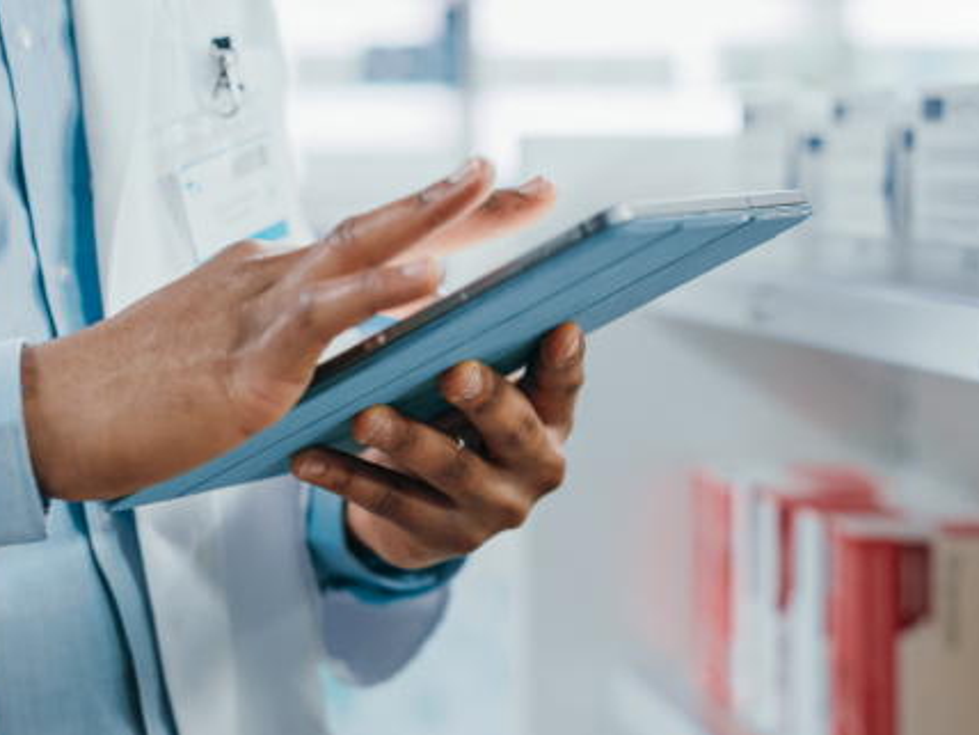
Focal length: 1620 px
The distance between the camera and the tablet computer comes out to 54.3 cm.
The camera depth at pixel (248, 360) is 49.8 cm.
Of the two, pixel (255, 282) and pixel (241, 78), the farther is pixel (241, 78).
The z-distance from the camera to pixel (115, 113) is 78.9 cm.
